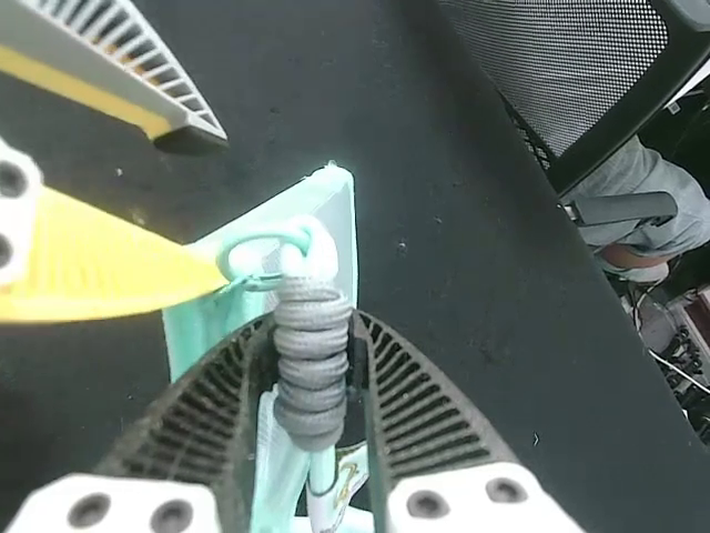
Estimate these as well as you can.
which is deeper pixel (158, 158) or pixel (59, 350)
pixel (158, 158)
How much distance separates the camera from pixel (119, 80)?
~0.107 m
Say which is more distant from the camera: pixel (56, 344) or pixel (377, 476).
pixel (56, 344)
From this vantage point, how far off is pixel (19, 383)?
~0.271 m
